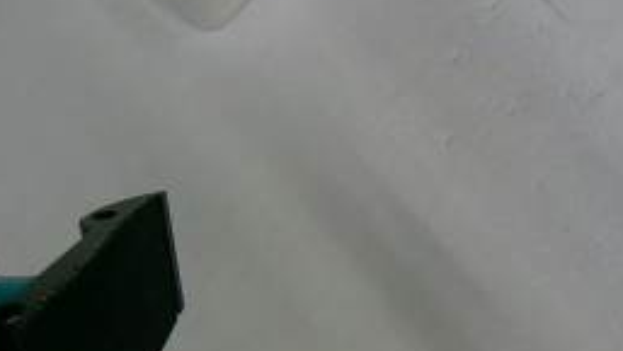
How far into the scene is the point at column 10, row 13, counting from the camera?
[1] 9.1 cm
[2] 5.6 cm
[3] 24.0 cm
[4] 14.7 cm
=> 3
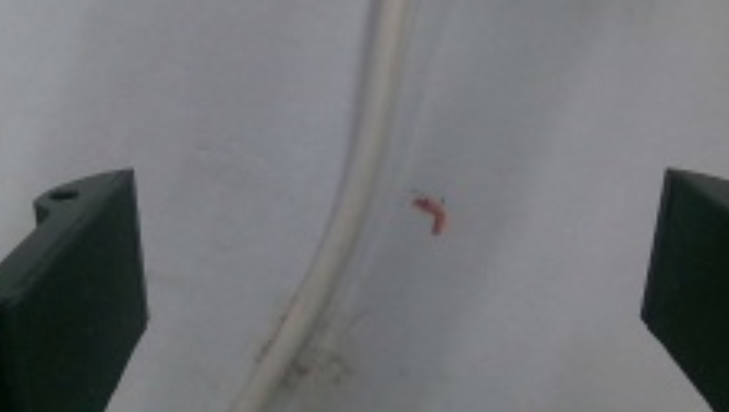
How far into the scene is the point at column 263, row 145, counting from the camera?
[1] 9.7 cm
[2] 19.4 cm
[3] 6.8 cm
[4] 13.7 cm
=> 2
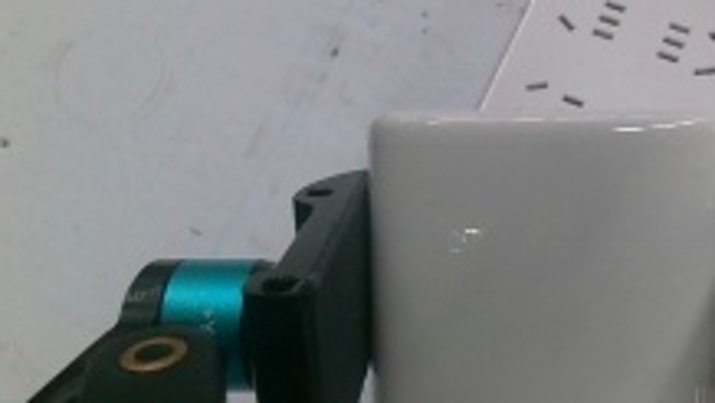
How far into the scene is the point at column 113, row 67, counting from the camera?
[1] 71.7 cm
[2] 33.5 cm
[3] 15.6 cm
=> 2
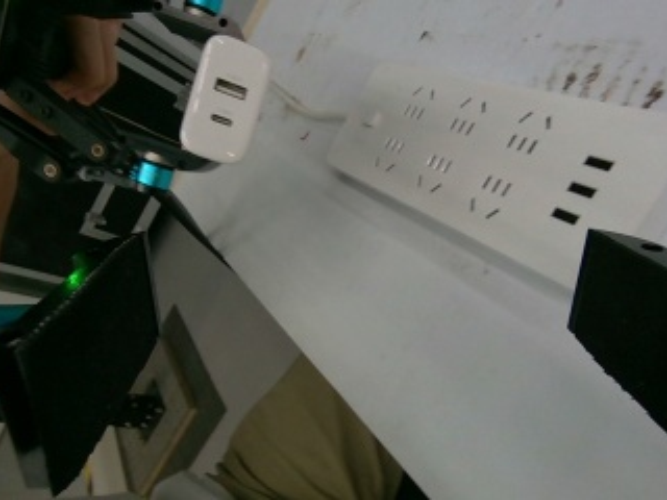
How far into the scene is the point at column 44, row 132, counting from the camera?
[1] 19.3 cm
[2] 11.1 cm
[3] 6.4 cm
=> 1
